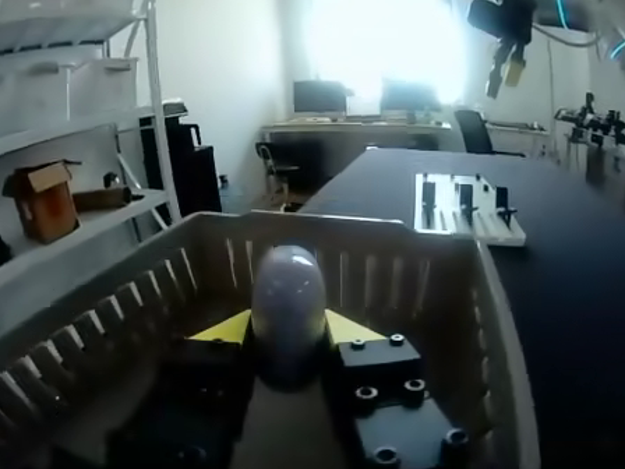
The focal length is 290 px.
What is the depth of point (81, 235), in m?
0.926
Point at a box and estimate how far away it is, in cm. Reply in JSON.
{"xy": [437, 268], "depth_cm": 18.5}
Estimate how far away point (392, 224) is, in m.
0.195
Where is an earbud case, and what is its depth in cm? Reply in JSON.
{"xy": [288, 298], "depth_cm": 9.1}
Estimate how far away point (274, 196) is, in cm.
299.6
